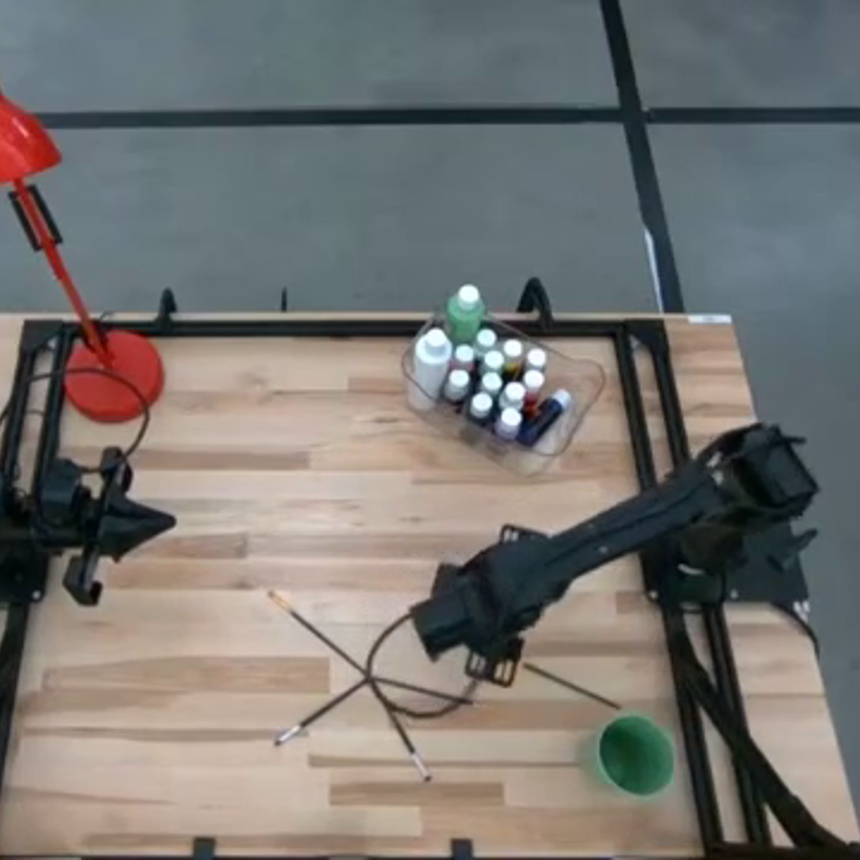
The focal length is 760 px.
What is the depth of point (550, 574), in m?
0.686
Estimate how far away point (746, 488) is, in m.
0.676
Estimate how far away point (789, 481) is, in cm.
65.1
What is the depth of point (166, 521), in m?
0.827
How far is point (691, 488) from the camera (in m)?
0.641
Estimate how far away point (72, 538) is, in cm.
82.4
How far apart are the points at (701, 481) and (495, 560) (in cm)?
18.9
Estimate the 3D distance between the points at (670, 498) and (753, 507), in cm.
6.7
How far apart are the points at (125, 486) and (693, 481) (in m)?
0.610
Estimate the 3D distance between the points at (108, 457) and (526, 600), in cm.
47.9
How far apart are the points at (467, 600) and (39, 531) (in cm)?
45.8
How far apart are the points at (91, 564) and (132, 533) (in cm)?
5.3
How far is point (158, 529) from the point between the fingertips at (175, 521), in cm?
1.9
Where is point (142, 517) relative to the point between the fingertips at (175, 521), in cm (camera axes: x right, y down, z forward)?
-3.8, -0.5, 0.4
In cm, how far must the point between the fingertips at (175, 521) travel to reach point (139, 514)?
4.0
